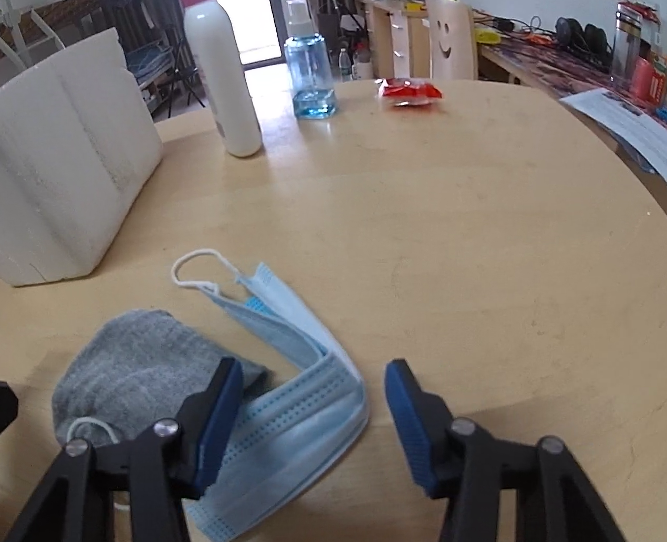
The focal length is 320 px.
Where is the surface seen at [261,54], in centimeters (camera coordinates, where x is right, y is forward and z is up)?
(-75.0, 292.5, 241.9)

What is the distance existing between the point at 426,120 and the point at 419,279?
0.198 m

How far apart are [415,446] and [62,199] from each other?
242 mm

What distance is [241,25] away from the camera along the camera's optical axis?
2.629 m

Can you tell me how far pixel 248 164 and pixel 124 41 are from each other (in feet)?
12.818

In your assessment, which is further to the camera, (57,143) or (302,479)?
(57,143)

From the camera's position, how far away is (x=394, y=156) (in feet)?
0.802

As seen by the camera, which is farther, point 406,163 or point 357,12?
point 357,12

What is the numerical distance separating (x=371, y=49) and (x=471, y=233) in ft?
8.516

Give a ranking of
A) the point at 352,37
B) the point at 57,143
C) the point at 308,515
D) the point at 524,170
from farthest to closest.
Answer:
the point at 352,37, the point at 524,170, the point at 57,143, the point at 308,515

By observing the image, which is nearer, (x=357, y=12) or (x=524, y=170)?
(x=524, y=170)

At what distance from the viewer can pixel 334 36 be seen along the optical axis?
2.419 m

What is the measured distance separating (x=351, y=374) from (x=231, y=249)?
114 mm

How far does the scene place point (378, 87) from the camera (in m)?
0.346

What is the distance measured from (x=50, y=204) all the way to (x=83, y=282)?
74 millimetres

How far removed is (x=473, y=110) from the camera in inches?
11.70

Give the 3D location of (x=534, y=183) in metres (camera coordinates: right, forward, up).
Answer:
(0.161, 0.214, 0.071)

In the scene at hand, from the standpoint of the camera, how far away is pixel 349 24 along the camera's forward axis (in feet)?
7.019

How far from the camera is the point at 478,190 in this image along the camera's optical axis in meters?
0.211

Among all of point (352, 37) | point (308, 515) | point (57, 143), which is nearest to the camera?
point (308, 515)

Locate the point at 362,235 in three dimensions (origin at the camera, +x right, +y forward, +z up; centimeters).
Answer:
(1.8, 19.3, 2.2)

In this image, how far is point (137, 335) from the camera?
0.128 metres

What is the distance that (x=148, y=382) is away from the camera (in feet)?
0.378
